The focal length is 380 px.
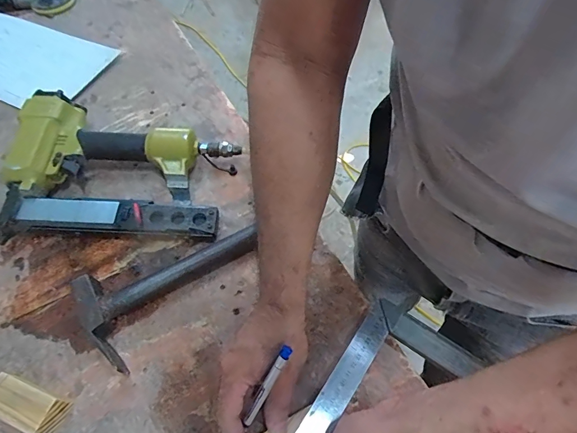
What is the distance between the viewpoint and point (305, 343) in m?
0.364

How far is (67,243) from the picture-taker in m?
0.501

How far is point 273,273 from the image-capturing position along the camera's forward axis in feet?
1.188

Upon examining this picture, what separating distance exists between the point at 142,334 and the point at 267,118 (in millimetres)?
296

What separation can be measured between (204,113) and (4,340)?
0.424m

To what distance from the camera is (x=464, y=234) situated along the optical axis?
31.6cm

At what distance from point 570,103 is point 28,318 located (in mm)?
548

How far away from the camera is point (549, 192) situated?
21.8 cm

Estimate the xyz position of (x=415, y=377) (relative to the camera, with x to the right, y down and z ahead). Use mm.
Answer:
(139, 176, 424)

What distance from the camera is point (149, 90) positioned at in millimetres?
666

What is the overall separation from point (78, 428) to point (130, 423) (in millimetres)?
56

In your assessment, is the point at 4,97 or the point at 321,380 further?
the point at 4,97

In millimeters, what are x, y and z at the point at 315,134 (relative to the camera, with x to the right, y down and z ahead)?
(23, -72, 333)

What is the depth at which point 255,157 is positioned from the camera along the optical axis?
34.9 cm

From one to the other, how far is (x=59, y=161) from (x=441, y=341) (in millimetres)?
541

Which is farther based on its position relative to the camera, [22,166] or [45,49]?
[45,49]

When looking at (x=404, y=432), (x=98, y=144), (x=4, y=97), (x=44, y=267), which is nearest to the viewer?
(x=404, y=432)

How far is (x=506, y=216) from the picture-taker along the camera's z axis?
0.265 meters

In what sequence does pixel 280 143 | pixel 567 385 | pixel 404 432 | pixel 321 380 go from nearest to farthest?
pixel 567 385 < pixel 404 432 < pixel 280 143 < pixel 321 380

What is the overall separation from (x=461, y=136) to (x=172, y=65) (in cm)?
61.4

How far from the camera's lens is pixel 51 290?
0.468 metres

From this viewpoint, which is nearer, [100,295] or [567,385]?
[567,385]

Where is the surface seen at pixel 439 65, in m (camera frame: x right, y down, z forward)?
(0.087, -0.087, 0.224)
